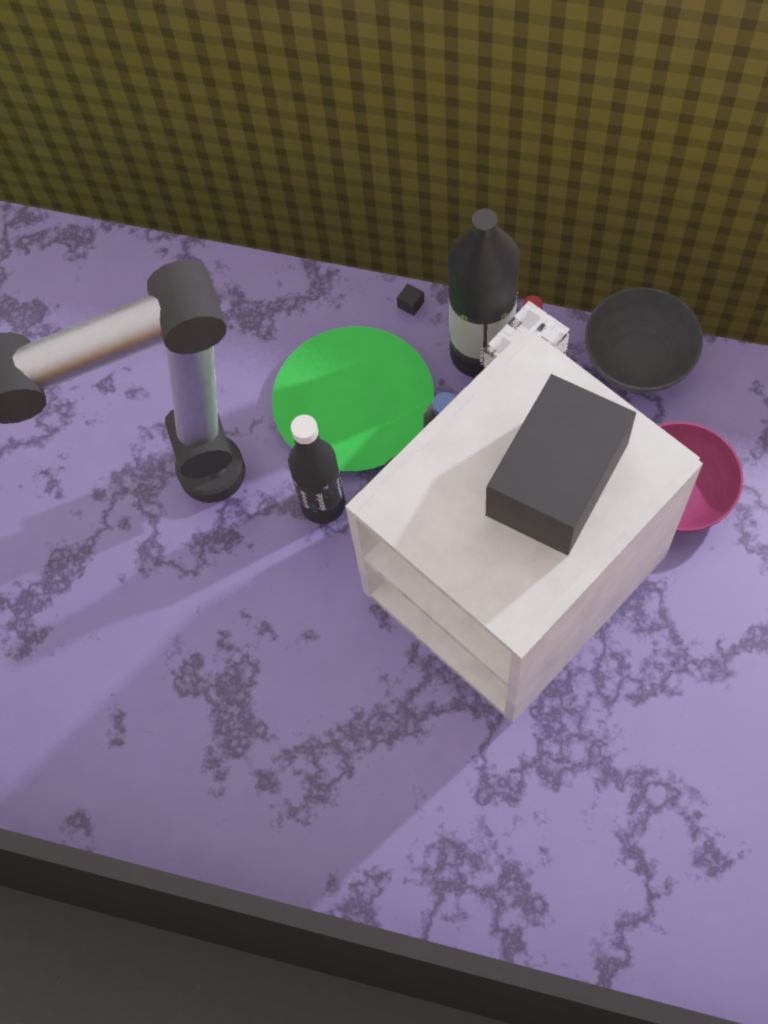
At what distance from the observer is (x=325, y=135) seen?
6.908 feet

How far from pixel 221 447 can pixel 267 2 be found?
0.67 metres

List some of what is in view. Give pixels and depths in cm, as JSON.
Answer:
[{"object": "bottle", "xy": [315, 473], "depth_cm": 161.6}, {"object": "bowl", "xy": [643, 340], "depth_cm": 182.8}]

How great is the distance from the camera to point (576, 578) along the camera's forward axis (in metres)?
1.40

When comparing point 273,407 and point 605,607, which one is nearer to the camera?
point 605,607

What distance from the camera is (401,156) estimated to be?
2106 millimetres

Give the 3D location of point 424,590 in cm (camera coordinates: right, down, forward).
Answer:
(4.7, 9.2, 155.2)

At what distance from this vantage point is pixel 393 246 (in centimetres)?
234.9

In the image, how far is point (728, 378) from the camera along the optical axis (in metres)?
1.80

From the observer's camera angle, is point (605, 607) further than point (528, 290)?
No

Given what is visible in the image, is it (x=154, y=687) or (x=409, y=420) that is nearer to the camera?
(x=154, y=687)

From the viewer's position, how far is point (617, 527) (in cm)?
142.3

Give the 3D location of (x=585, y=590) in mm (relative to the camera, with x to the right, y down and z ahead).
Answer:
(213, 83, 1401)

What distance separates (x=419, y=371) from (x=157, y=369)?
0.37 meters

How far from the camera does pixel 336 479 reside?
1663 millimetres

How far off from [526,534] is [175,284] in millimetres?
458

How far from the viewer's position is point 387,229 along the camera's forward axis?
2.31 m

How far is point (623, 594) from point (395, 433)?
37.9 centimetres
